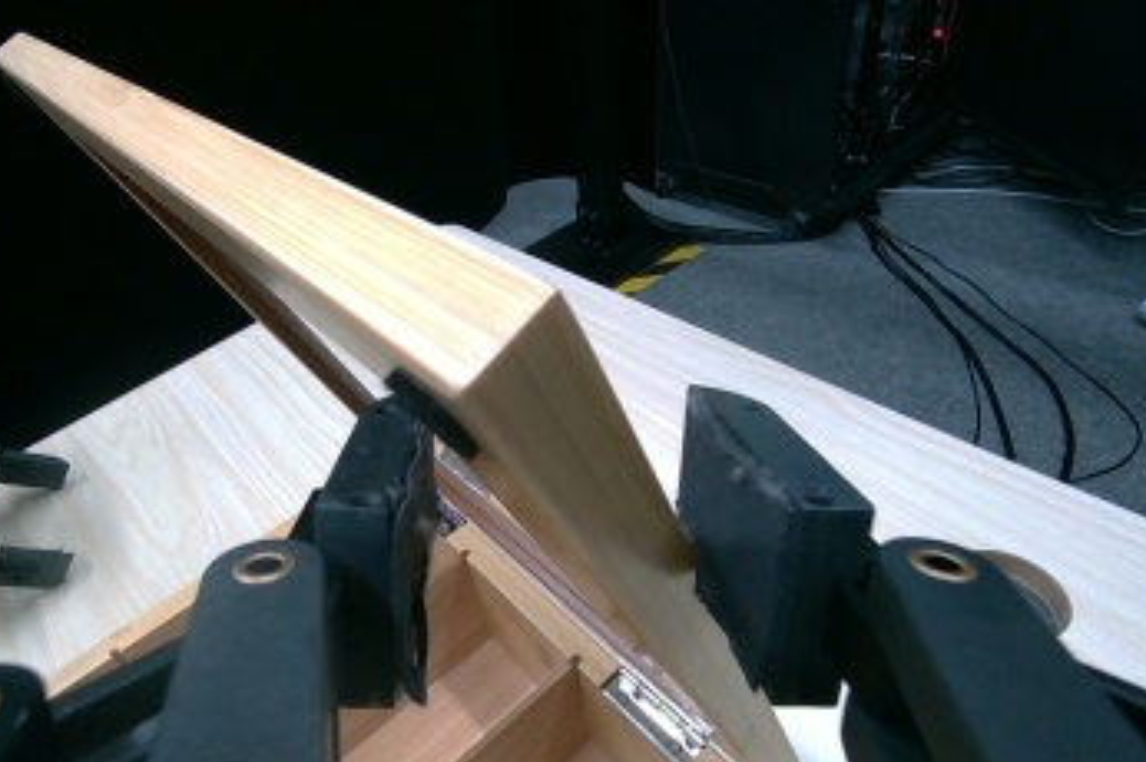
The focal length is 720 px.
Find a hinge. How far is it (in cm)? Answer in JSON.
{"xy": [674, 730], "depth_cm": 23.8}
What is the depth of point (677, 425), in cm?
45.4
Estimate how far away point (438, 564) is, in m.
0.319
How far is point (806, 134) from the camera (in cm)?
158.0
